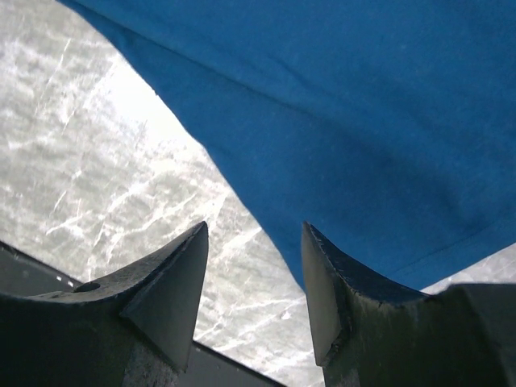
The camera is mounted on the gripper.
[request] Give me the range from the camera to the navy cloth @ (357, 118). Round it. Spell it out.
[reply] twenty-one centimetres
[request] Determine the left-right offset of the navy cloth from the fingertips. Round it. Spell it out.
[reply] seven centimetres to the right
